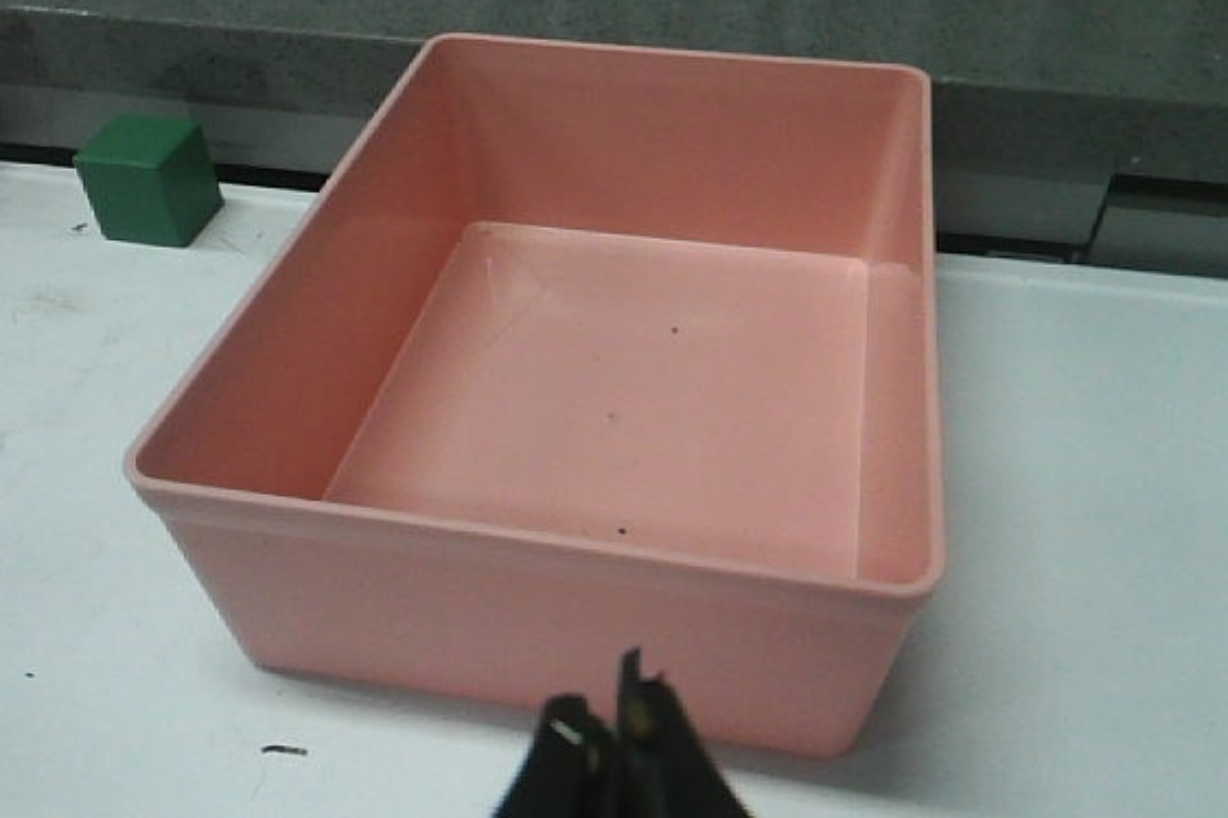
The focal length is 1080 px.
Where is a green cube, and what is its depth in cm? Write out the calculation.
Location: (145, 167)
Opposite edges: (128, 117), (170, 246)
Apparent size = √((170 - 128)² + (246 - 117)²) = 136 px
True size ≈ 7.1 cm
Depth = focal length × true size / apparent size = 1080 × 7.1 / 136 = 56.4 cm
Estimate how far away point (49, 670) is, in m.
0.39
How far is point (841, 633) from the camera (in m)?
0.30
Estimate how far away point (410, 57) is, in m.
0.55
